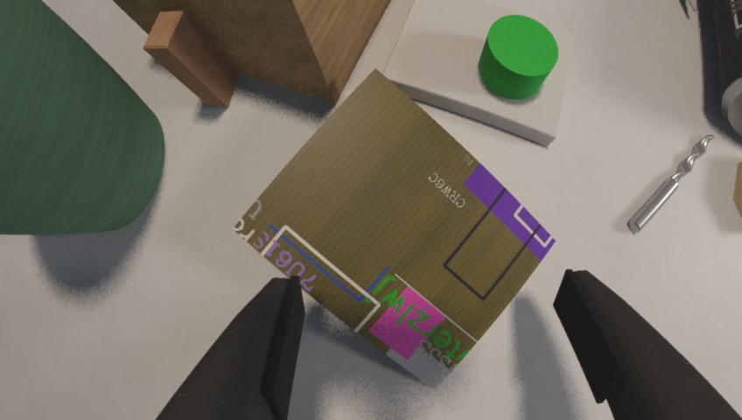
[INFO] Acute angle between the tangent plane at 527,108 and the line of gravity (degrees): 90 degrees
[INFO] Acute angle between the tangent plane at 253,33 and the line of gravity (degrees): 0 degrees
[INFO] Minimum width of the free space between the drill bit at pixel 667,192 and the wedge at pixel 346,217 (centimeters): 3.7 cm
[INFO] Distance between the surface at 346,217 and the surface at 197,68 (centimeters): 8.4 cm
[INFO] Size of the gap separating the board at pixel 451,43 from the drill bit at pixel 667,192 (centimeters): 5.0 cm
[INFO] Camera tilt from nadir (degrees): 10 degrees
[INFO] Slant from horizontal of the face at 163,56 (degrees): 90 degrees
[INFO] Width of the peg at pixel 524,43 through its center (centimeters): 2.8 cm
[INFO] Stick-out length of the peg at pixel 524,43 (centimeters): 2.1 cm
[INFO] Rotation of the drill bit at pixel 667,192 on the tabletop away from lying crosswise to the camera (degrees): 36 degrees
